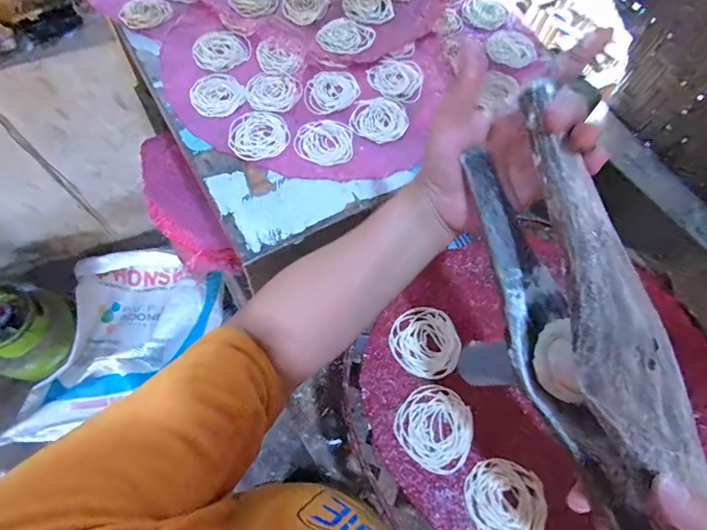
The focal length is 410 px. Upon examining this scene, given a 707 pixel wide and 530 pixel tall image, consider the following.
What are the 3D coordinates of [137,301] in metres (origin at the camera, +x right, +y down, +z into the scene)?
(-0.748, 0.127, 1.370)

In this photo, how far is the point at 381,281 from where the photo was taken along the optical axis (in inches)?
12.72

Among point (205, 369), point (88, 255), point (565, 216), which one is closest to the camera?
point (565, 216)

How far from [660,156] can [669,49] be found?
6.49 inches

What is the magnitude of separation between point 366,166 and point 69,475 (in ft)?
1.284

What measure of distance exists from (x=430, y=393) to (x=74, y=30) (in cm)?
97.5

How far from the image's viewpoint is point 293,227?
43.2 centimetres

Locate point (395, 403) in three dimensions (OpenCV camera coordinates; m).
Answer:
(0.039, 0.134, 0.394)

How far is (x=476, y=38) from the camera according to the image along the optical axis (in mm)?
595

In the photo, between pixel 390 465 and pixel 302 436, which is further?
pixel 302 436

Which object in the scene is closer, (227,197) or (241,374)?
(241,374)

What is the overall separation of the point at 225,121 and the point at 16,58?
0.629 m

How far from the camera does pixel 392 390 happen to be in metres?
0.399

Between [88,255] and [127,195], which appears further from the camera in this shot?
[88,255]

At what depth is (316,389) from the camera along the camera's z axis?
0.588 metres

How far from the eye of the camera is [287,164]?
0.466 meters

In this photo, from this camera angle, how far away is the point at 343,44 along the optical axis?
1.801 ft

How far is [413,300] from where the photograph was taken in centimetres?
44.3

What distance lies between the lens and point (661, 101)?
68.5cm

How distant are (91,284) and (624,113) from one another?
1452 millimetres

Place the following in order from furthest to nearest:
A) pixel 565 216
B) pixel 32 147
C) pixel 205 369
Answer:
pixel 32 147, pixel 205 369, pixel 565 216

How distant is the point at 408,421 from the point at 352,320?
128mm

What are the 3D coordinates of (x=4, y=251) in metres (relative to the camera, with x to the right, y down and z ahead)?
(-1.014, -0.039, 1.131)
